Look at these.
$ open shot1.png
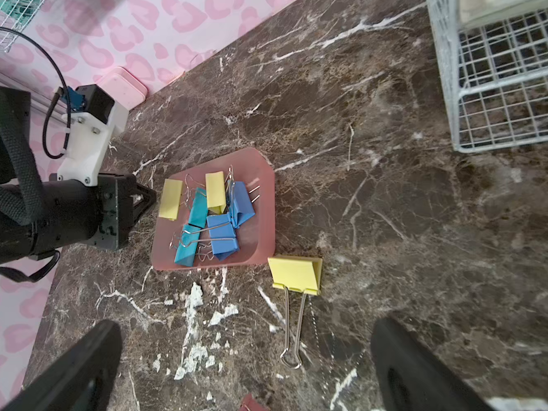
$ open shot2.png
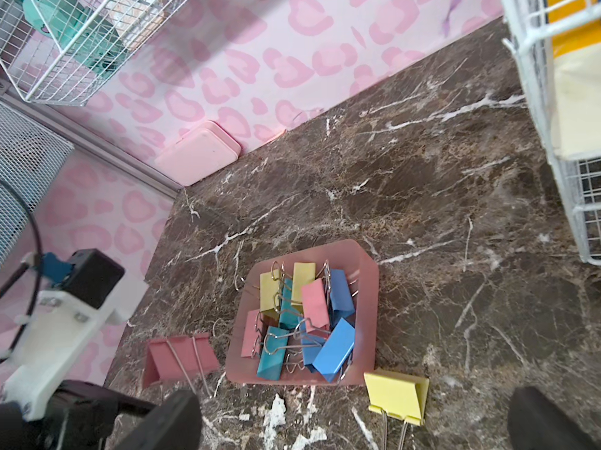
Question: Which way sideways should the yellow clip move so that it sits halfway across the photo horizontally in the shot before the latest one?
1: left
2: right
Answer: 2

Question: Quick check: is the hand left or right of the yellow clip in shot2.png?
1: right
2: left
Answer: 2

